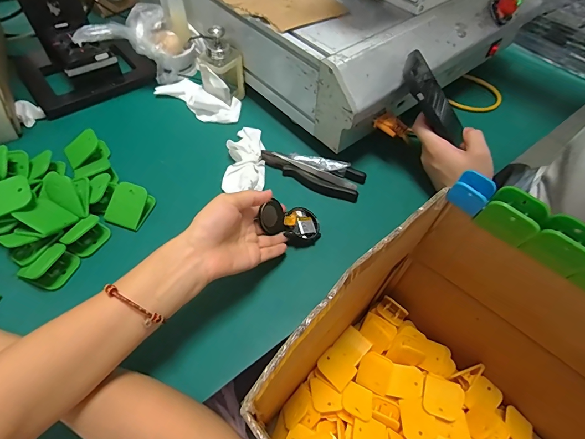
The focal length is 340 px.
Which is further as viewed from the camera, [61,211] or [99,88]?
[99,88]

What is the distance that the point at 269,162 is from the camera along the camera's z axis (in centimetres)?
50.0

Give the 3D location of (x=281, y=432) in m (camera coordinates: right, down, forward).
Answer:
(-0.016, 0.310, 0.497)

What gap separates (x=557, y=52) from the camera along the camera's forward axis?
671 millimetres

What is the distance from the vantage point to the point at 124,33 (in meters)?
0.52

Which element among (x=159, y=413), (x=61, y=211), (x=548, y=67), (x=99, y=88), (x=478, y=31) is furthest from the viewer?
(x=548, y=67)

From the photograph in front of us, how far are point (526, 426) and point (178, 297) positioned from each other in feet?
1.86

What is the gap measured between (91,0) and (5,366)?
0.70 meters

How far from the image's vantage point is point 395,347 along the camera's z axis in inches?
21.98

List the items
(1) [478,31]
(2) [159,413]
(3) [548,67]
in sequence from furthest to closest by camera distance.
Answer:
(3) [548,67], (1) [478,31], (2) [159,413]

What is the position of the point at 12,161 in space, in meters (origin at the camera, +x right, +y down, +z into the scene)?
(-0.374, -0.077, 0.448)

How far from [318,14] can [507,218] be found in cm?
35.5

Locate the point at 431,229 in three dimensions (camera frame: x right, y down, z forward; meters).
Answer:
(0.171, 0.013, 0.423)

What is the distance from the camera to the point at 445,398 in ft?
1.64

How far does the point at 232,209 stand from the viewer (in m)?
0.32

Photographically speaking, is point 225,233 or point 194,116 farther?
point 194,116

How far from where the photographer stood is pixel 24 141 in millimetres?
518

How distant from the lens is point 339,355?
55.0 centimetres

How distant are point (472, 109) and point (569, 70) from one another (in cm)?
25.2

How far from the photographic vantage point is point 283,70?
584mm

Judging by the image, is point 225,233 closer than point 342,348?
Yes

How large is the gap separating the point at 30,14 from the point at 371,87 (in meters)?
0.56

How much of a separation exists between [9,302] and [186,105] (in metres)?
0.38
